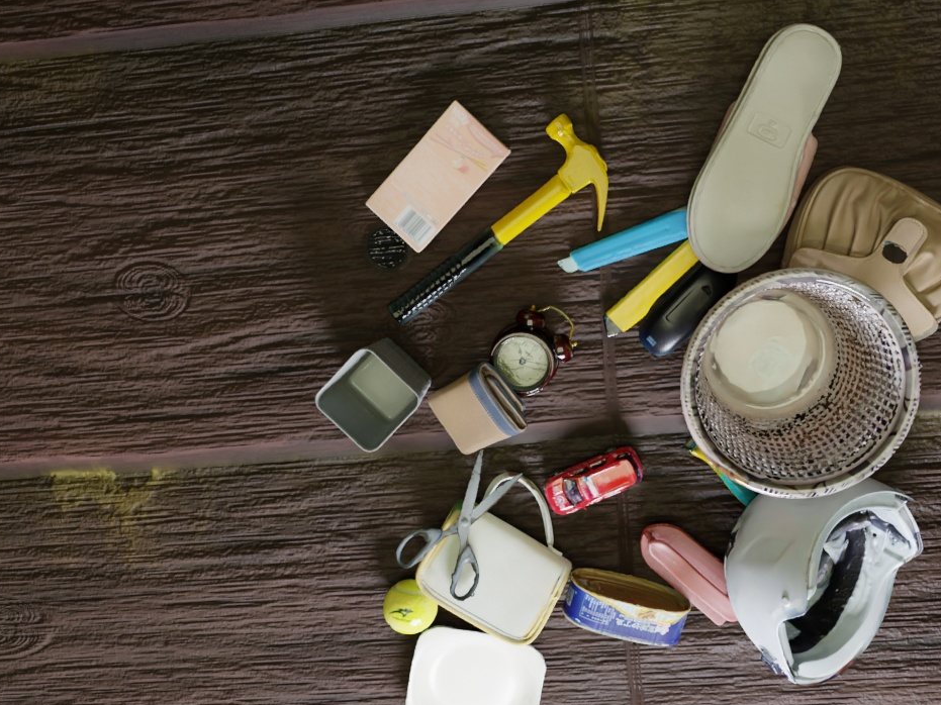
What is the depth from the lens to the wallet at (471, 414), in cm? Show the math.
Edges: (446, 431), (513, 391)
Actual size across the line of sight ≈ 9.0 cm
Size in the image = √((513 - 446)² + (431 - 391)²) = 78 px
Focal length ≈ 930 px
Distance = focal length × actual size / size in the image = 930 × 9.0 / 78 = 107.3 cm
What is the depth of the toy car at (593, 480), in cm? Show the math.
Edges: (547, 500), (640, 460)
Actual size across the line of sight ≈ 12.0 cm
Size in the image = √((640 - 547)² + (500 - 460)²) = 101 px
Distance = focal length × actual size / size in the image = 930 × 12.0 / 101 = 110.5 cm
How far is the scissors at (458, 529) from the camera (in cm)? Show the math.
Edges: (482, 449), (413, 567)
Actual size across the line of sight ≈ 16.0 cm
Size in the image = √((482 - 413)² + (567 - 449)²) = 137 px
Distance = focal length × actual size / size in the image = 930 × 16.0 / 137 = 108.6 cm
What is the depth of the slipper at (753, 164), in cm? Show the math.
Edges: (825, 30), (708, 267)
Actual size across the line of sight ≈ 28.7 cm
Size in the image = √((825 - 708)² + (267 - 30)²) = 264 px
Distance = focal length × actual size / size in the image = 930 × 28.7 / 264 = 101.1 cm
